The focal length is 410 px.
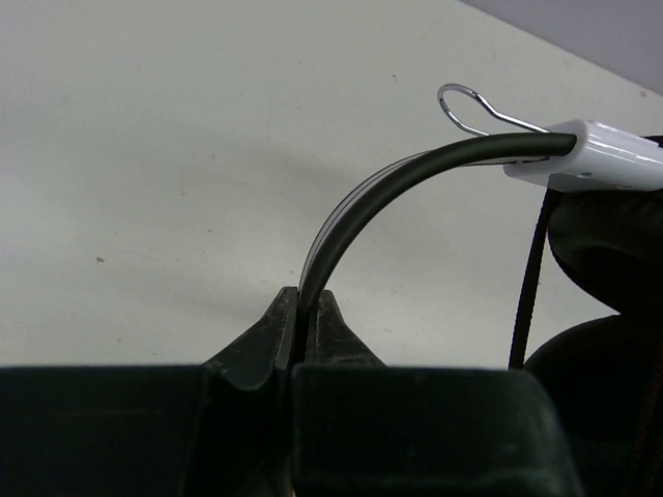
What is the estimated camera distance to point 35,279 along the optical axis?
1.217 feet

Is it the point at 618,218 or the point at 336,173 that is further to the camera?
the point at 336,173

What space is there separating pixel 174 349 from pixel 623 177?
37.5 centimetres

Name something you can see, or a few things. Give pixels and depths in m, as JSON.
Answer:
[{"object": "thin headband", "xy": [414, 171], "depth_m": 0.121}, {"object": "white slider", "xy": [601, 155], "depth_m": 0.123}]

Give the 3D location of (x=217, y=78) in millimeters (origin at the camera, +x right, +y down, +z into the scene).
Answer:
(-121, -198, 460)

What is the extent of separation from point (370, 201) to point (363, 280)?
34.2 cm

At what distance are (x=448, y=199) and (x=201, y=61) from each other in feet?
1.10

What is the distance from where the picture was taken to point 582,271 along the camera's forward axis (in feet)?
0.56

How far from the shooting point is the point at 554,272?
1.748 ft

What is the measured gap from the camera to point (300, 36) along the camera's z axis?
50.1 centimetres

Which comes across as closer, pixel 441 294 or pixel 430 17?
pixel 441 294

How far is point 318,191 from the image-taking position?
465mm

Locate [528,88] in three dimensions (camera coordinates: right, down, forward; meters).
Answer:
(0.300, -0.240, 0.588)

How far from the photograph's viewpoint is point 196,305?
40.4cm

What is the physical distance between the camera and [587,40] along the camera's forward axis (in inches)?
23.88

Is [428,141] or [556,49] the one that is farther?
[556,49]

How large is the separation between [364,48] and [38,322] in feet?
1.57

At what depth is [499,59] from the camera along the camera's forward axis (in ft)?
1.92
